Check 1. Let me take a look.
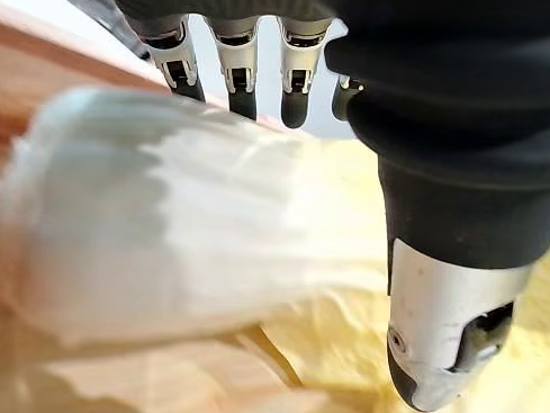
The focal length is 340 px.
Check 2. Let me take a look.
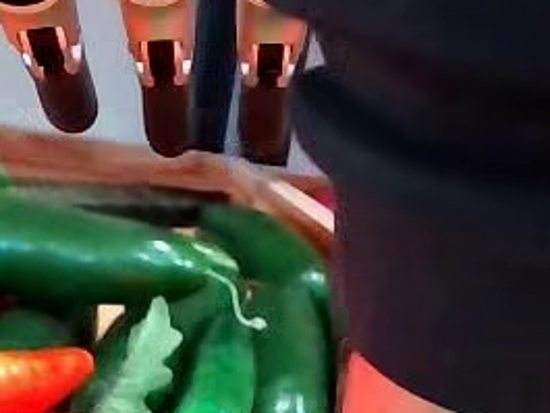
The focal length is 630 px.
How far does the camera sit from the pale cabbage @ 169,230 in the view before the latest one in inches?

Roughly 4.6 inches

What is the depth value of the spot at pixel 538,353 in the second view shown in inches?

Roughly 2.0 inches

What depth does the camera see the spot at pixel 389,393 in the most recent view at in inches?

Roughly 2.4 inches

